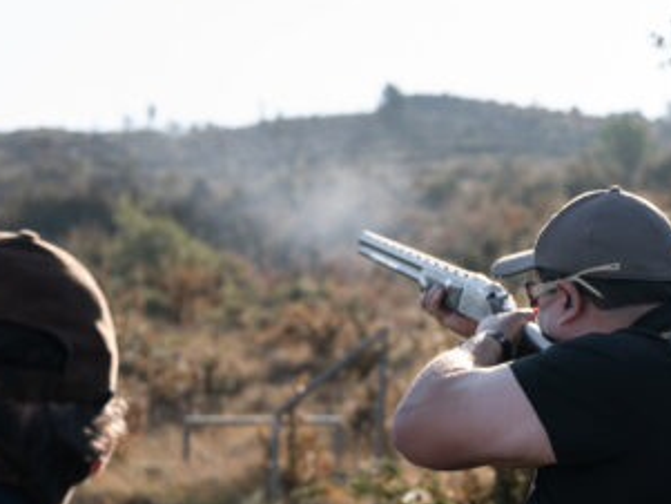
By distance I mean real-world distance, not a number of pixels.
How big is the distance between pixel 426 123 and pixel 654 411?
202 ft

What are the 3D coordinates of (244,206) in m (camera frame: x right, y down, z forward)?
(-3.27, -1.60, 42.95)

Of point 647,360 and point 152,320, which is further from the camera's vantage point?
point 152,320

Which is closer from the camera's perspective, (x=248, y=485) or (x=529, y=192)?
(x=248, y=485)

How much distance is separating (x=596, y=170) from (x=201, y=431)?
828 inches

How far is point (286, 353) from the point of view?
20.4m

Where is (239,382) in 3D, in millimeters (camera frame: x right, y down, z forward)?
(-1486, 2035, 18333)

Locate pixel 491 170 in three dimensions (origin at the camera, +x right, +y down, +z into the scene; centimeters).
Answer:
(602, -309, 4593)

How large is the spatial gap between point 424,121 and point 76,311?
6298cm

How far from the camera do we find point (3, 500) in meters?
1.43

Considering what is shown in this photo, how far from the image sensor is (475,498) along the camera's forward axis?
645 centimetres

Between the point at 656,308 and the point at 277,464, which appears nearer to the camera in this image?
the point at 656,308

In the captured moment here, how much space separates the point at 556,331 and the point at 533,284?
15cm

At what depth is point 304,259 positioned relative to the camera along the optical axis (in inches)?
1328

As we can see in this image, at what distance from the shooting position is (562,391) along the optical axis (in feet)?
7.21

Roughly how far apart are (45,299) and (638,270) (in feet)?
4.69

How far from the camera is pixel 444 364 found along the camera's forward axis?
253cm

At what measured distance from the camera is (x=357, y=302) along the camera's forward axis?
24394mm

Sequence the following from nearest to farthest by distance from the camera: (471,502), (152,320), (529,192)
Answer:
(471,502) → (152,320) → (529,192)

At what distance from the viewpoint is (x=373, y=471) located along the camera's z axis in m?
8.69

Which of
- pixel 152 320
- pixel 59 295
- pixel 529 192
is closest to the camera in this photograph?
pixel 59 295

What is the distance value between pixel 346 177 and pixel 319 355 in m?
27.6

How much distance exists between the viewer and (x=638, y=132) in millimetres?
34405
